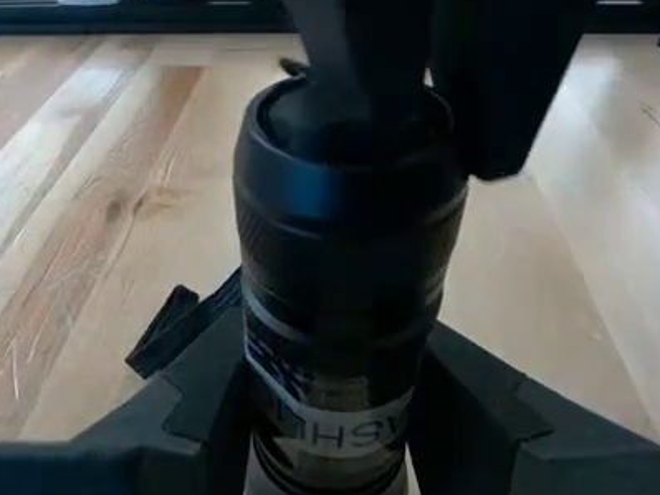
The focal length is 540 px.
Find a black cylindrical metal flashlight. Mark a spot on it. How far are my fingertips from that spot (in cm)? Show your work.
Where the fingertips would meet: pixel (320, 331), depth ≈ 11.0 cm
Black cylindrical metal flashlight: pixel (349, 214), depth ≈ 6.1 cm
Forward = object depth − fingertip depth = 6.1 − 11.0 = -4.9 cm
Right of the fingertips ≈ -0.1 cm
Down from the fingertips ≈ -2.2 cm
Distance = √(forward² + right² + down²) = √((-4.9)² + (-0.1)² + (-2.2)²) = 5.4 cm
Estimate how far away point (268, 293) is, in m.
0.072
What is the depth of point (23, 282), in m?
0.217
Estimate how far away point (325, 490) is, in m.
0.087
